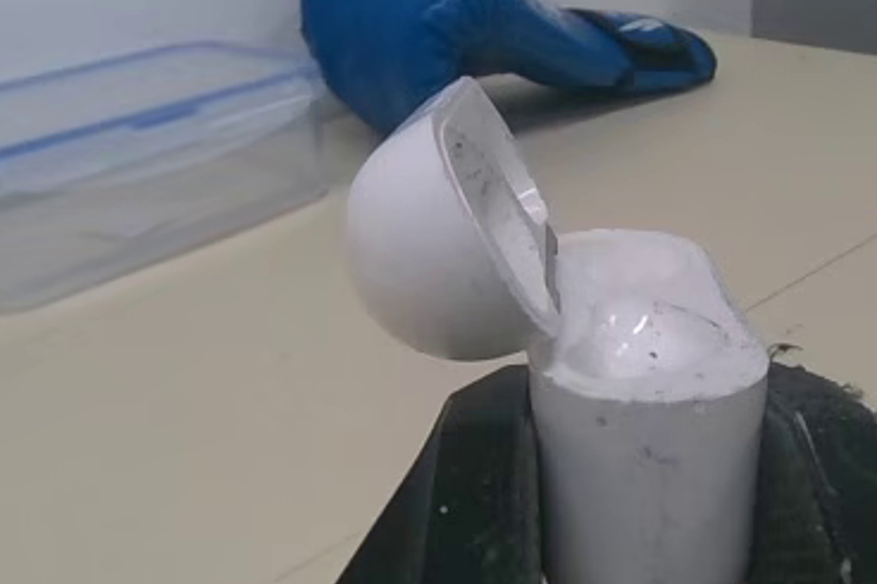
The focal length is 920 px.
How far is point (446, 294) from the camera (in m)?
0.075
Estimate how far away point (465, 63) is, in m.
0.585
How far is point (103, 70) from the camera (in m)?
0.557
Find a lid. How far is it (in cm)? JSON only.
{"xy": [449, 237], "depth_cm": 7.3}
